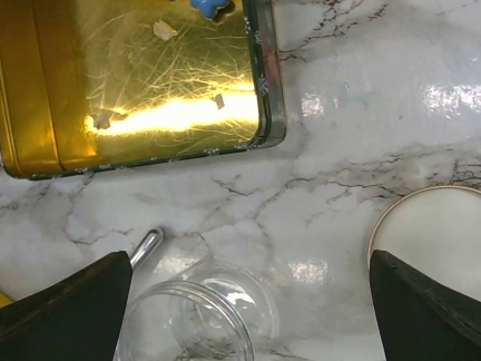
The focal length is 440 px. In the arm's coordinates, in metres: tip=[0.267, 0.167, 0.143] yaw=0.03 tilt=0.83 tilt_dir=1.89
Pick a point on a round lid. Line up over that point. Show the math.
Round lid: pixel (457, 234)
Where the gripper would land: (317, 217)
Offset right in the image ≈ 0.080 m
Offset up in the image ≈ -0.007 m
Image right, in the arm's axes = (cos(yaw), sin(yaw)) = (cos(0.03), sin(0.03)) = (1.000, 0.030)
Image up, in the arm's axes = (-sin(yaw), cos(yaw)) = (-0.030, 1.000)
Move = offset right × image right + offset up × image up = 0.080 × (1.000, 0.030) + (-0.007) × (-0.030, 1.000) = (0.080, -0.005) m
Target = tip + move = (0.267, 0.167) + (0.080, -0.005) = (0.347, 0.162) m
Distance to move = √(0.080² + (-0.005)²) = 0.080 m
Already lined up (within 0.02 m)? 0.080 ≥ 0.02, so no
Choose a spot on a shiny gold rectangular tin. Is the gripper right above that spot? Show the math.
Shiny gold rectangular tin: pixel (92, 93)
Where the gripper would land: (317, 217)
Offset right in the image ≈ -0.154 m
Offset up in the image ≈ 0.084 m
Image right, in the arm's axes = (cos(yaw), sin(yaw)) = (cos(0.03), sin(0.03)) = (1.000, 0.030)
Image up, in the arm's axes = (-sin(yaw), cos(yaw)) = (-0.030, 1.000)
Move = offset right × image right + offset up × image up = -0.154 × (1.000, 0.030) + 0.084 × (-0.030, 1.000) = (-0.157, 0.079) m
Target = tip + move = (0.267, 0.167) + (-0.157, 0.079) = (0.110, 0.246) m
Distance to move = √((-0.157)² + 0.079²) = 0.176 m
Lined up (within 0.02 m)? 0.176 ≥ 0.02, so no
